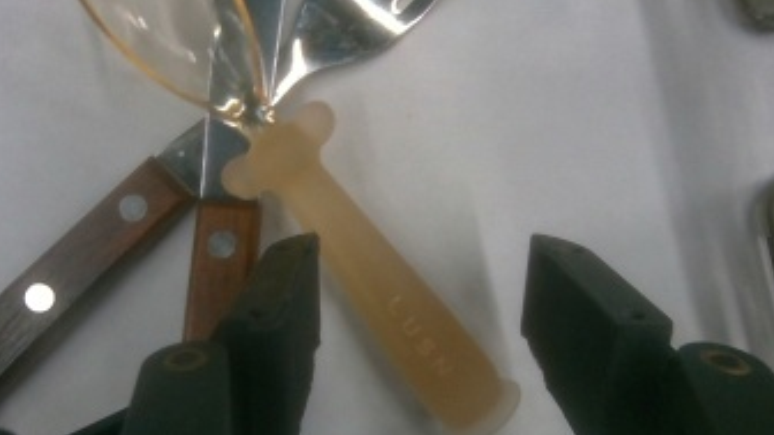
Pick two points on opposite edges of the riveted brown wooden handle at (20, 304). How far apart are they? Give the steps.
Real span ≈ 1.3 cm
Edge pixels: (5, 288), (46, 332)
Span in pixels = √((46 − 5)² + (332 − 288)²) = 60 px
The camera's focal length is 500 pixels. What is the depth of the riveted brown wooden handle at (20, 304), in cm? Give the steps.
Depth = focal length × real span / span in pixels = 500 × 1.3 / 60 = 10.8 cm
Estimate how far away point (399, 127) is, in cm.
12.2
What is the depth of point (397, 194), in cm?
12.2
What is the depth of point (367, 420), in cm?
12.1
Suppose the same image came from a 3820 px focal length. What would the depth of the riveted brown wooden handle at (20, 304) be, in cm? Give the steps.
Depth = focal length × real span / span in pixels = 3820 × 1.3 / 60 = 82.8 cm
